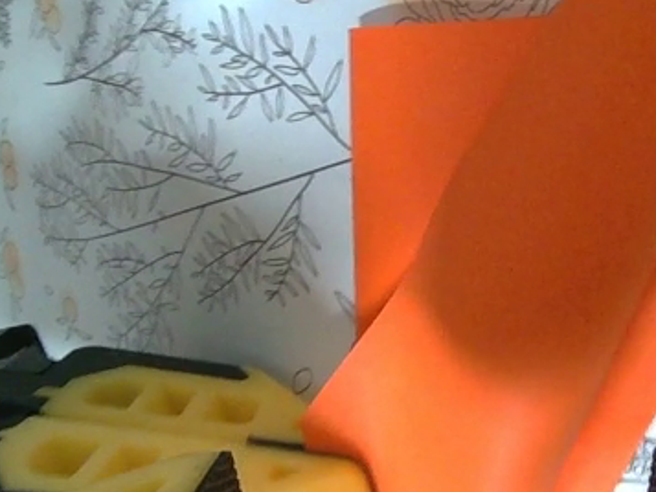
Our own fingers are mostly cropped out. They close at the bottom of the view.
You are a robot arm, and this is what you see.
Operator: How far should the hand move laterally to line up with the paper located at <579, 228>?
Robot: right by 1.8 cm
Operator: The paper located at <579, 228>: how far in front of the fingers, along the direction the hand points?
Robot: 1.5 cm
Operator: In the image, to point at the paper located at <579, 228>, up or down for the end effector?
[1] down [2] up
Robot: 2
